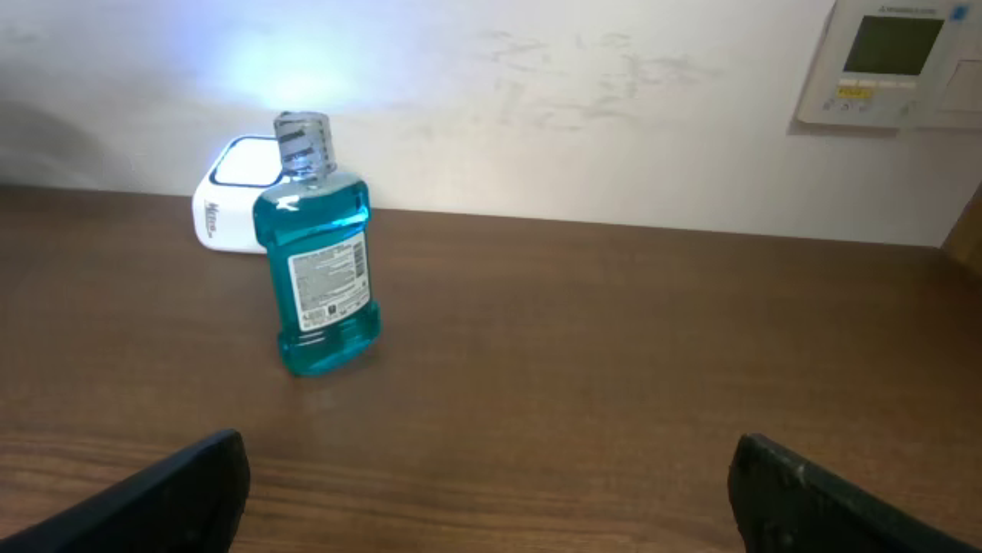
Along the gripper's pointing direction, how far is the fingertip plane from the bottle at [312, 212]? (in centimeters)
About 22.0 cm.
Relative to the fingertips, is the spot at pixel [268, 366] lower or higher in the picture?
Higher.
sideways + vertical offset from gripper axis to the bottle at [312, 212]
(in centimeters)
10.8 cm to the left, 2.1 cm down.
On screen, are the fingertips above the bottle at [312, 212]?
No.
